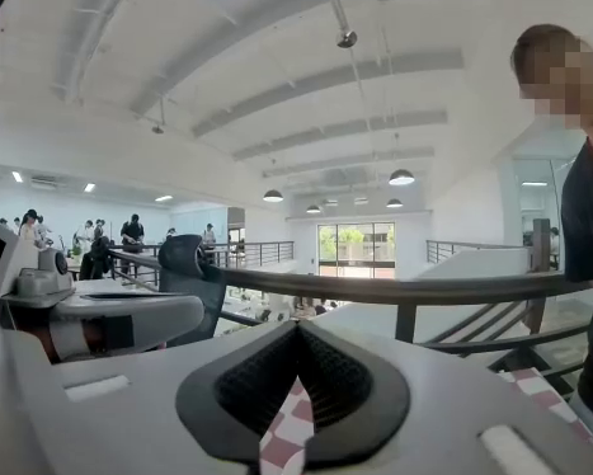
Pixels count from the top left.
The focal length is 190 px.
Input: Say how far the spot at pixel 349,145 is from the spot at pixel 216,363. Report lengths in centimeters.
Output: 508 centimeters
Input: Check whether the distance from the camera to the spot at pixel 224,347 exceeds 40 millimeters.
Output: yes
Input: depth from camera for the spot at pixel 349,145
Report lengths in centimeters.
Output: 436 centimeters
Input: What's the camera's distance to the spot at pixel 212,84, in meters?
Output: 2.42 meters
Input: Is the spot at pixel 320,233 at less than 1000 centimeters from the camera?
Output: yes
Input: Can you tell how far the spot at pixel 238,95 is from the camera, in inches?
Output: 111 inches
